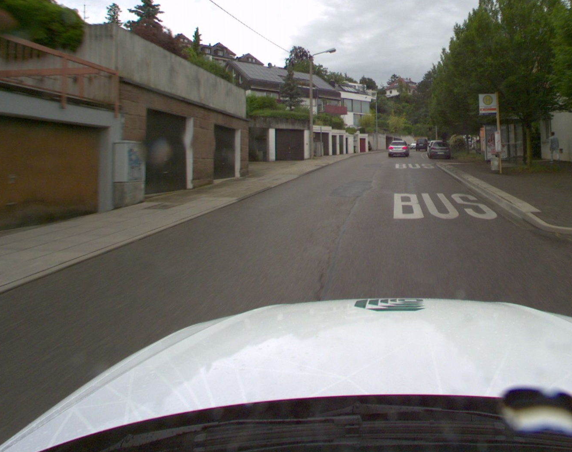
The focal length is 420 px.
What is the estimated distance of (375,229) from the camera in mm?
7217

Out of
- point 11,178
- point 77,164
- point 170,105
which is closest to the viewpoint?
point 11,178

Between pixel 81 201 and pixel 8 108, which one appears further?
pixel 81 201

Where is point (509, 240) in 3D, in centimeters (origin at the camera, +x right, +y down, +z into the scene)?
(341, 28, 602)

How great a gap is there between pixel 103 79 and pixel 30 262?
614 centimetres

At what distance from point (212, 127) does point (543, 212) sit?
11.9 metres

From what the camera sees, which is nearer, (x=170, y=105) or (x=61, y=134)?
(x=61, y=134)

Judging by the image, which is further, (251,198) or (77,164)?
(251,198)

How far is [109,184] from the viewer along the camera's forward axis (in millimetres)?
11031

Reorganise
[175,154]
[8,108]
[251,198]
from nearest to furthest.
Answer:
1. [8,108]
2. [251,198]
3. [175,154]

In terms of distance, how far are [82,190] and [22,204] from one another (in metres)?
1.47

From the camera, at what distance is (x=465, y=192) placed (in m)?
11.3

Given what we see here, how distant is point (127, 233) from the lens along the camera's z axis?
26.1ft

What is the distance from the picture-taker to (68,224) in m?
8.79

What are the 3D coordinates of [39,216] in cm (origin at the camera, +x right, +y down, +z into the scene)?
(-458, -30, 954)

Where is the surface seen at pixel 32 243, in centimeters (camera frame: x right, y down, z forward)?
(-367, 15, 752)

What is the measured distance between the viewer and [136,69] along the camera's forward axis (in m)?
11.7

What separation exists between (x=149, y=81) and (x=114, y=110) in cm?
184

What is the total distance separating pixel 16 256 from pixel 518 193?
9644mm

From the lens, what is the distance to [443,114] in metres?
31.0

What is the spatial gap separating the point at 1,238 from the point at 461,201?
873 cm

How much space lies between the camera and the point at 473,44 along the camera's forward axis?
15.0 metres

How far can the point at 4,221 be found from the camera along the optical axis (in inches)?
350
